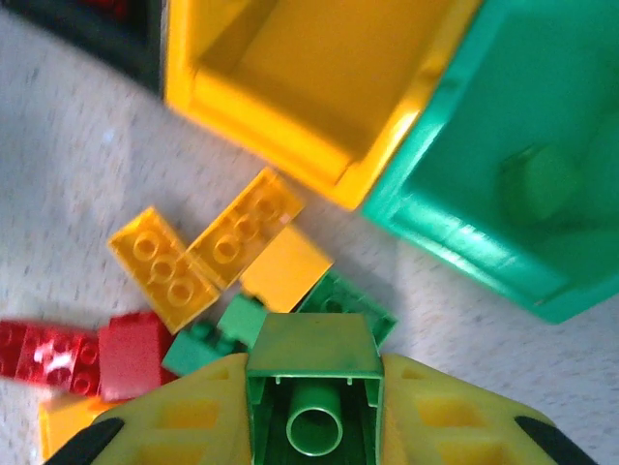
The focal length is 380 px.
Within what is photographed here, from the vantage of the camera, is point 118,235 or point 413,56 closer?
point 118,235

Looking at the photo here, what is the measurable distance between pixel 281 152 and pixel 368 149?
0.047m

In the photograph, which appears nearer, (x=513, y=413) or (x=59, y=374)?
(x=513, y=413)

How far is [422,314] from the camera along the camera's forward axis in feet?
0.746

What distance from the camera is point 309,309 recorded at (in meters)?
0.207

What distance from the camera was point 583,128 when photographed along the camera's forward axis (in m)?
0.233

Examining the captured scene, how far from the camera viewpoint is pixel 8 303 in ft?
0.745

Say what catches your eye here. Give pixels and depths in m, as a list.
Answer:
- yellow bin (261, 126): 0.196 m
- green bin (455, 232): 0.188 m
- green brick (314, 373): 0.080 m

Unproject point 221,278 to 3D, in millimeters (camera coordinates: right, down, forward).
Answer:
(-49, 23, 207)

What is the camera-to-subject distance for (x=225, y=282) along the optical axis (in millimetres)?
206

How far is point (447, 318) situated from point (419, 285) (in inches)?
1.01

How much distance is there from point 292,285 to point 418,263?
82mm

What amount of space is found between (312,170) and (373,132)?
0.189 ft

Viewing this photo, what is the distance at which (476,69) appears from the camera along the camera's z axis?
0.156m

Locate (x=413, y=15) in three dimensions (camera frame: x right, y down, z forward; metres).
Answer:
(0.065, -0.141, 0.239)

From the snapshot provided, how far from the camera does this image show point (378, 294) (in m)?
0.228

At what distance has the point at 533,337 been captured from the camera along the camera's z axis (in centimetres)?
22.6
